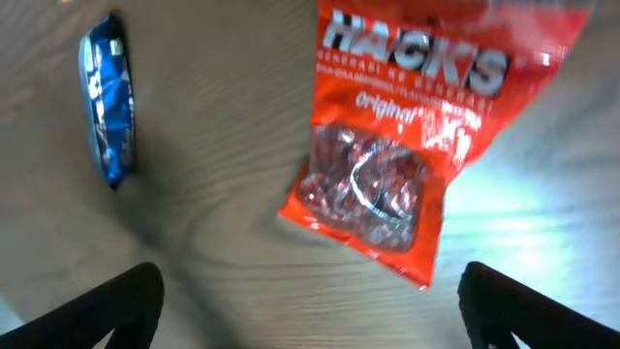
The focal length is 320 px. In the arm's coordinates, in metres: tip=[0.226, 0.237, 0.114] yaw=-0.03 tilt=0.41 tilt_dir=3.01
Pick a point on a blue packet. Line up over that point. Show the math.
Blue packet: at (107, 97)
Where the gripper would land: (375, 177)
Gap right in the image ≈ -0.225 m
Gap up in the image ≈ 0.027 m
Image right, in the arm's axes = (cos(yaw), sin(yaw)) = (cos(-0.03), sin(-0.03)) = (1.000, -0.030)
Image up, in the arm's axes = (-sin(yaw), cos(yaw)) = (0.030, 1.000)
Move = gap right × image right + gap up × image up = -0.225 × (1.000, -0.030) + 0.027 × (0.030, 1.000) = (-0.224, 0.034) m
Goal = tip + move = (0.226, 0.237) + (-0.224, 0.034) = (0.002, 0.271) m
Distance to move = √((-0.224)² + 0.034²) = 0.227 m
Lined up before moving (within 0.02 m)? 0.227 ≥ 0.02, so no
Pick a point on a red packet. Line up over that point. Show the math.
Red packet: at (387, 145)
Where the gripper would land: (375, 177)
Gap right in the image ≈ 0.004 m
Gap up in the image ≈ 0.018 m
Image right, in the arm's axes = (cos(yaw), sin(yaw)) = (cos(-0.03), sin(-0.03)) = (1.000, -0.030)
Image up, in the arm's axes = (-sin(yaw), cos(yaw)) = (0.030, 1.000)
Move = gap right × image right + gap up × image up = 0.004 × (1.000, -0.030) + 0.018 × (0.030, 1.000) = (0.005, 0.018) m
Goal = tip + move = (0.226, 0.237) + (0.005, 0.018) = (0.231, 0.255) m
Distance to move = √(0.005² + 0.018²) = 0.019 m
Lined up before moving (within 0.02 m)? 0.019 < 0.02, so yes
